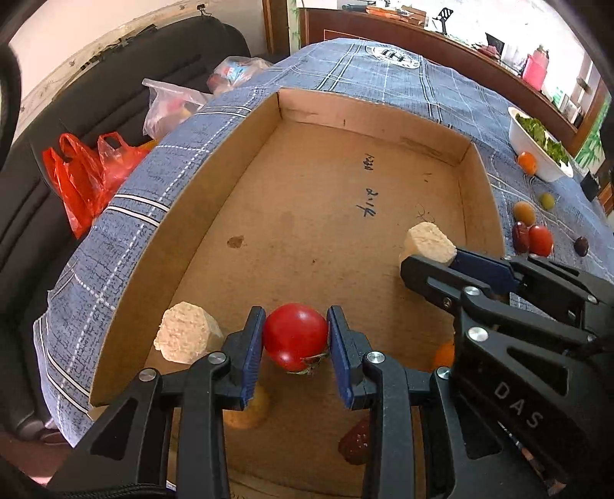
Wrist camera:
From where this photo was taken, how far away is point (x=444, y=98)?

about 27.5 centimetres

Is the red tomato seen at (x=295, y=336) nearer than 5 centimetres to the camera or not?

no

Tell me the distance from the camera to point (x=314, y=299).

about 13.6 centimetres

For this image, determine the depth of point (x=229, y=278).

about 14.3 centimetres

